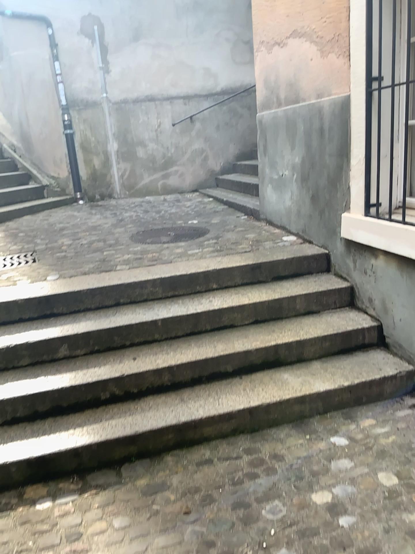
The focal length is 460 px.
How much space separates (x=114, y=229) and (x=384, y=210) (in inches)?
98.3

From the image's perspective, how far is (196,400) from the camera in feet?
7.81

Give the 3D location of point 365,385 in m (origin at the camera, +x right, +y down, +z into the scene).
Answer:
(0.85, 0.61, 2.49)

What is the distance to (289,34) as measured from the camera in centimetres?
338

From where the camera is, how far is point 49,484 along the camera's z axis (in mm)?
2055

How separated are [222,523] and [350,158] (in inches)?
83.3

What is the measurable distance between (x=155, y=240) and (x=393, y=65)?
2.07 m

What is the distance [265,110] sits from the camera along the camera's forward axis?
3967 millimetres

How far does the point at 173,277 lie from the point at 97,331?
23.6 inches

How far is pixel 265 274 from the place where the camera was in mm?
3133

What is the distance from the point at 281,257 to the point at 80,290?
1357 mm

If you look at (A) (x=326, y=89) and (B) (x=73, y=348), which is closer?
(B) (x=73, y=348)

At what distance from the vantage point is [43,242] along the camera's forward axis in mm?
4117

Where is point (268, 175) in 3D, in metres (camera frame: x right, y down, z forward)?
(0.55, -0.85, 4.13)

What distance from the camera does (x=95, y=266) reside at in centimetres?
315

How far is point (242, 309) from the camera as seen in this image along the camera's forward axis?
286cm

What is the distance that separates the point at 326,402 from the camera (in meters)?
2.43

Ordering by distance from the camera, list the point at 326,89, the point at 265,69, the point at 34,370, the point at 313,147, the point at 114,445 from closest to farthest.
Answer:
the point at 114,445 < the point at 34,370 < the point at 326,89 < the point at 313,147 < the point at 265,69

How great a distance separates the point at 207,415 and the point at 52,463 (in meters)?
0.76

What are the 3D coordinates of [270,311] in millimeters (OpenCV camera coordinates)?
(400, 256, 2906)

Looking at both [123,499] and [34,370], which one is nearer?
[123,499]

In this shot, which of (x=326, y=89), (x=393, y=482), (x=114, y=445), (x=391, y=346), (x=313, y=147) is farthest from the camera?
(x=313, y=147)

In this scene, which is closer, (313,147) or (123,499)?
(123,499)
